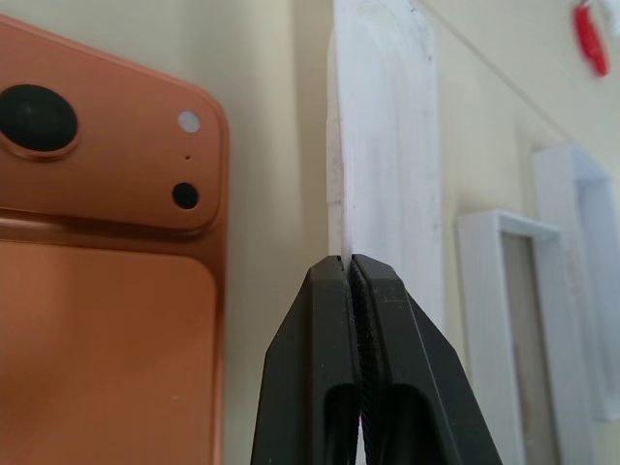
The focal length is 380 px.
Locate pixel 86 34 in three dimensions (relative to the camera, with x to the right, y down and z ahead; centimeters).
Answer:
(-6.1, -5.5, 10.3)

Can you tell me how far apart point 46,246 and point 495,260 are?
0.185 metres

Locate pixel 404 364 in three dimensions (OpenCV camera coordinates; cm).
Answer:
(1.5, 2.1, 6.1)

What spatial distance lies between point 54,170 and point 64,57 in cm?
2.8

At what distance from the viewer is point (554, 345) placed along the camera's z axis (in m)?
0.254

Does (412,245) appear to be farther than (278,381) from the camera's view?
Yes

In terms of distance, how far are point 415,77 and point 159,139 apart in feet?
0.409

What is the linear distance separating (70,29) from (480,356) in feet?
0.699

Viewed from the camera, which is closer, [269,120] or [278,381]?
[278,381]

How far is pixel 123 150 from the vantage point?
9.3cm

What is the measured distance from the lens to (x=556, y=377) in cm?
25.1

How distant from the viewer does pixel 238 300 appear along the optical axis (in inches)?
4.62

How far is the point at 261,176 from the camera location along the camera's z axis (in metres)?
0.131

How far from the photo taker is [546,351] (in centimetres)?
25.6

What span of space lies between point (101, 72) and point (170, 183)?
31 mm

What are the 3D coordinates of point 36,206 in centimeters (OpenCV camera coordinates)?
(-5.8, -0.6, 8.0)

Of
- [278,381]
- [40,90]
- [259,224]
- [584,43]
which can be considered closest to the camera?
[278,381]

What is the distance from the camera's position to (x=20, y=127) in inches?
3.15

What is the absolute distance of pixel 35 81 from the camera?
0.083m

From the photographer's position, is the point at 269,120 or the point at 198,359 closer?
the point at 198,359

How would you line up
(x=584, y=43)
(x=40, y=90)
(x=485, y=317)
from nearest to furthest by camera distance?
(x=40, y=90) → (x=485, y=317) → (x=584, y=43)

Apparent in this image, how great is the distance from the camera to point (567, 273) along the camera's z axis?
25.5cm

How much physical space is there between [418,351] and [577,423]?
25.3cm
